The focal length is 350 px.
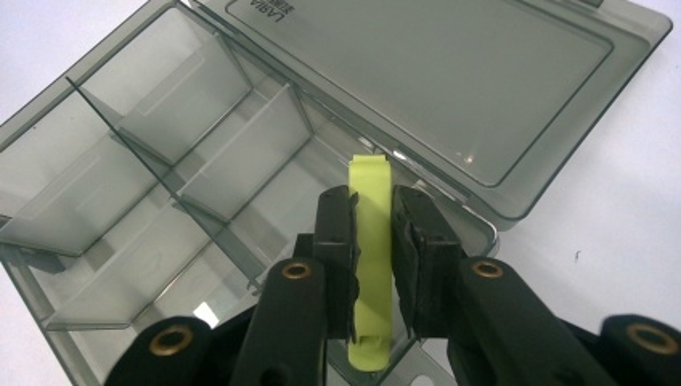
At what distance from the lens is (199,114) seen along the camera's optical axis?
17.8cm

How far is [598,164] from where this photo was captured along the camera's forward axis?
5.98 inches

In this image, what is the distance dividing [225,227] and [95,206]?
2.43 inches

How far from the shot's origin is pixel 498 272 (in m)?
0.068

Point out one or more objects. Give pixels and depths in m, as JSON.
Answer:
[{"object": "small flat clip", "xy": [371, 266], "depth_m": 0.091}]

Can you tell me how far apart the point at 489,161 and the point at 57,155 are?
0.212 meters

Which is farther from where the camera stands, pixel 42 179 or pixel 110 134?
pixel 42 179

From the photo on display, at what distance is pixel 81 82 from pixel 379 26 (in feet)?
0.499

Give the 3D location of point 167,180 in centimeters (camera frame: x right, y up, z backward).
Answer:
(-9.0, 0.6, -18.3)

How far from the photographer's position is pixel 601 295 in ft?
0.442

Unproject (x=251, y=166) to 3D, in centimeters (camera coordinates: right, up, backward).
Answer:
(-3.9, 1.2, -15.4)

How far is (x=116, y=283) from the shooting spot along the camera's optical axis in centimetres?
13.5

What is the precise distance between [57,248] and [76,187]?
1.39 inches

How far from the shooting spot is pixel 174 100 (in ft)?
0.527

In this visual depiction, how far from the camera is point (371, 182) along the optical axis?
90 mm

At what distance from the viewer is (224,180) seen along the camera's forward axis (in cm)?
14.6

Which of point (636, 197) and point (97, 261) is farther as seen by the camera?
point (97, 261)
